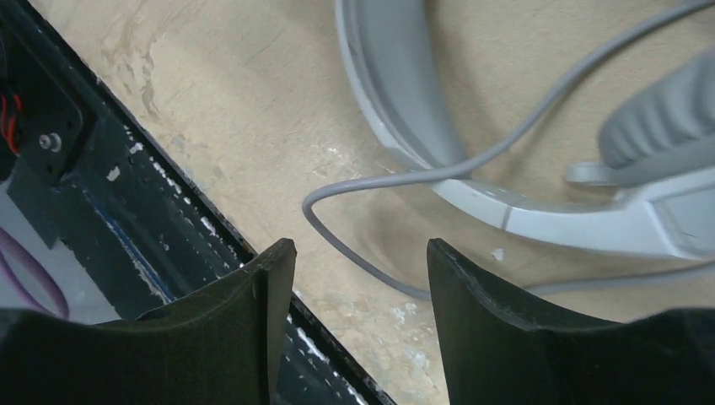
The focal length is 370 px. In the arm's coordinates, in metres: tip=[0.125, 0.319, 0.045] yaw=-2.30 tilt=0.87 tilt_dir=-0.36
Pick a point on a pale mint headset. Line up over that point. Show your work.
Pale mint headset: pixel (653, 223)
Going straight down, the gripper lands at: (390, 232)
Error right in the image ≈ 0.090 m
Error up in the image ≈ 0.018 m
Image right, in the arm's axes = (cos(yaw), sin(yaw)) = (cos(-2.30), sin(-2.30)) = (-0.666, -0.746)
Image up, in the arm's axes = (-sin(yaw), cos(yaw)) = (0.746, -0.666)
Move = error right * image right + error up * image up = 0.090 * (-0.666, -0.746) + 0.018 * (0.746, -0.666) = (-0.047, -0.079) m
Goal = tip + move = (0.125, 0.319) + (-0.047, -0.079) = (0.078, 0.240) m
Distance to move = sqrt((-0.047)^2 + (-0.079)^2) = 0.092 m
Lined up before moving (within 0.02 m)? 0.092 >= 0.02, so no
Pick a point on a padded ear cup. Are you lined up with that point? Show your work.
Padded ear cup: pixel (656, 139)
Going straight down, the gripper lands at: (390, 232)
Error right in the image ≈ 0.089 m
Error up in the image ≈ 0.038 m
Image right, in the arm's axes = (cos(yaw), sin(yaw)) = (cos(-2.30), sin(-2.30)) = (-0.666, -0.746)
Image up, in the arm's axes = (-sin(yaw), cos(yaw)) = (0.746, -0.666)
Move = error right * image right + error up * image up = 0.089 * (-0.666, -0.746) + 0.038 * (0.746, -0.666) = (-0.031, -0.092) m
Goal = tip + move = (0.125, 0.319) + (-0.031, -0.092) = (0.094, 0.227) m
Distance to move = sqrt((-0.031)^2 + (-0.092)^2) = 0.097 m
Lined up (within 0.02 m)? 0.097 >= 0.02, so no
